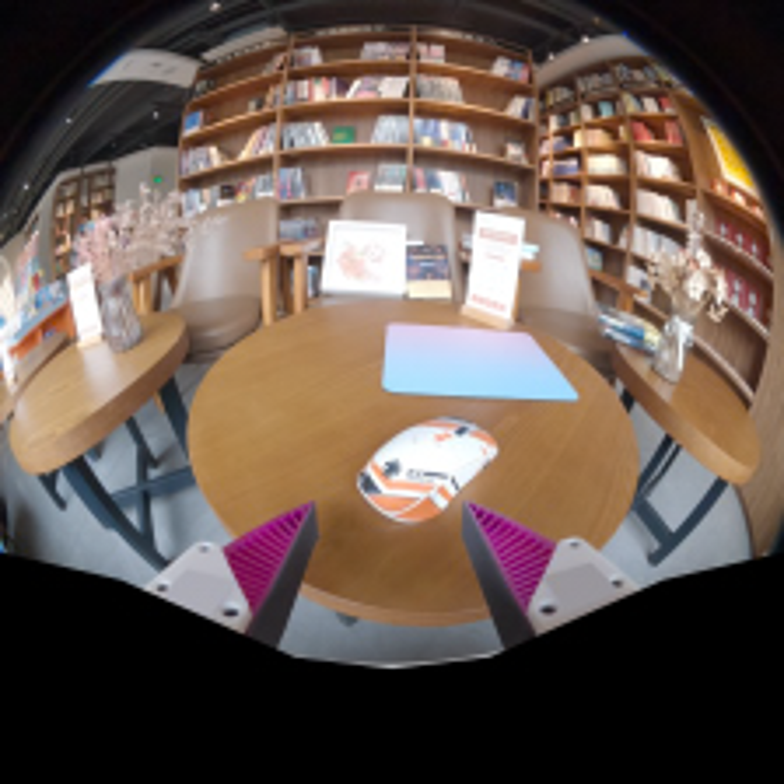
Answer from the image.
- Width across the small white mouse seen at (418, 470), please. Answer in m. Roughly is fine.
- approx. 0.06 m
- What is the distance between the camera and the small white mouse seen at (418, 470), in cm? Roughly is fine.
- approx. 23 cm
